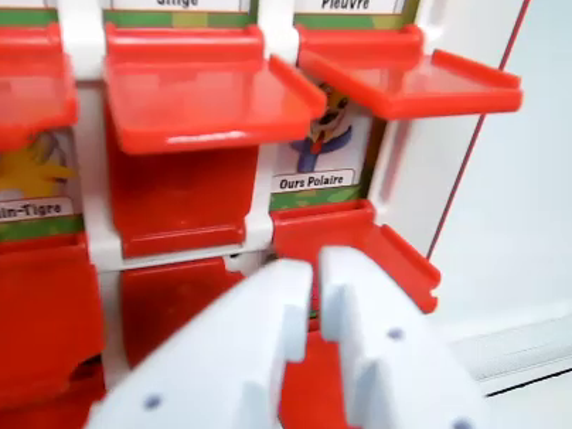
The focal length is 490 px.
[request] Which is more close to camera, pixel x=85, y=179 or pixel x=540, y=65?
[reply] pixel x=85, y=179
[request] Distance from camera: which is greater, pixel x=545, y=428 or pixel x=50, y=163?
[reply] Pixel x=545, y=428 lies farther out.
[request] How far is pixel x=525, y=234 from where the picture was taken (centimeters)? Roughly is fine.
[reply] Approximately 17 centimetres.
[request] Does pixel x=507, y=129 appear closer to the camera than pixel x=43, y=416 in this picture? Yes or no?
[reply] no
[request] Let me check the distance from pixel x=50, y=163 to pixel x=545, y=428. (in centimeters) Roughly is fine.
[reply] Estimated: 20 centimetres.
